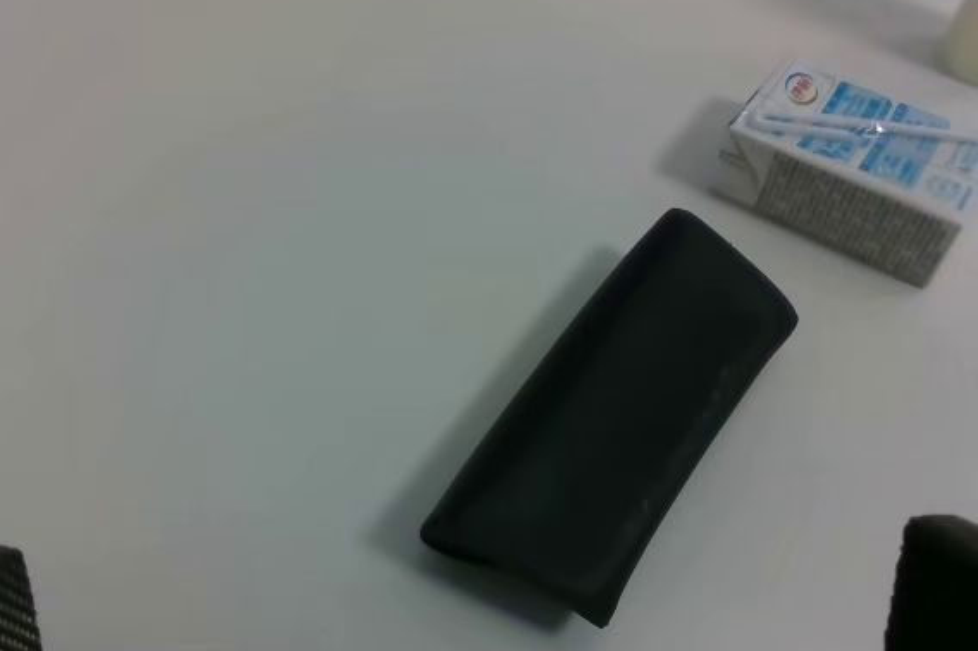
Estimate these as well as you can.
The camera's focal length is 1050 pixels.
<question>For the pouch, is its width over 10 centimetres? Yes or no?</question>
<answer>no</answer>
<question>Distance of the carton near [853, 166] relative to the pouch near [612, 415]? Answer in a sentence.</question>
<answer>The direct distance between the pouch and the carton works out to 16.8 centimetres.</answer>
